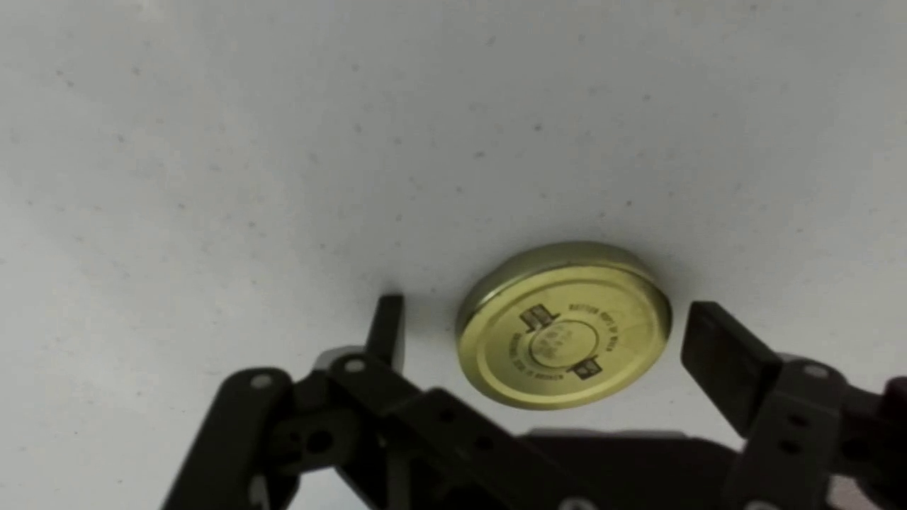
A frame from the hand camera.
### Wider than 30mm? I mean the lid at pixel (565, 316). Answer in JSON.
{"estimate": true}

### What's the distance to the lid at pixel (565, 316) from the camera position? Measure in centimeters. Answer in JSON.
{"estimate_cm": 15.5}

